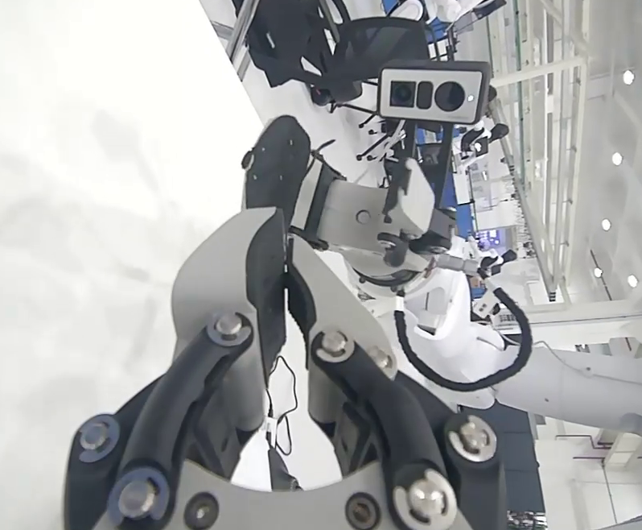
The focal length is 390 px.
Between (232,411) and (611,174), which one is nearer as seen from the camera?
(232,411)

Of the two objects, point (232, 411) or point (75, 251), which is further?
point (75, 251)

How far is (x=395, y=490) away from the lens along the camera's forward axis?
63 mm

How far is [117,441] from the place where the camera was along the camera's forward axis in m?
0.071

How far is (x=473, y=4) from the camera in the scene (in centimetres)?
202.9

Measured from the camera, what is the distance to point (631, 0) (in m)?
4.083

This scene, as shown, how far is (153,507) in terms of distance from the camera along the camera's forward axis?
0.189 feet

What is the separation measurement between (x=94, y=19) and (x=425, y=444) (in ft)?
1.248

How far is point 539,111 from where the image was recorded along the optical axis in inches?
208.96

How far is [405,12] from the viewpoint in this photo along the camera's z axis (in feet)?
7.282

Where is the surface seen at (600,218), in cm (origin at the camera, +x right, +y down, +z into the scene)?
(390.3, -64.6, 558.7)

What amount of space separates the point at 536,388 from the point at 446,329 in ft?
0.815

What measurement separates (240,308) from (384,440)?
0.044 meters

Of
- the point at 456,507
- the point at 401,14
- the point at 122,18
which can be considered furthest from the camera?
the point at 401,14

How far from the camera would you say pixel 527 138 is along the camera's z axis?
5.525 meters

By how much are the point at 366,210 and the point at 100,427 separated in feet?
0.593

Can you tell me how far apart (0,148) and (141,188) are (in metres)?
0.119

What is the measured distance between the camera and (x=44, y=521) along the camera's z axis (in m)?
0.218

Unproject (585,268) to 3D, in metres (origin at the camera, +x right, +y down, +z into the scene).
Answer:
(3.902, 0.055, 5.965)

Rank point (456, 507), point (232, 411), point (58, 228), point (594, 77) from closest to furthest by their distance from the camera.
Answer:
1. point (456, 507)
2. point (232, 411)
3. point (58, 228)
4. point (594, 77)

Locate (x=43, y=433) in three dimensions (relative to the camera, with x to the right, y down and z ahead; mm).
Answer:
(-173, 106, 224)

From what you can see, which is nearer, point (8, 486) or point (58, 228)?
point (8, 486)

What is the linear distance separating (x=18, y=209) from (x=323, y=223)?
0.194 m
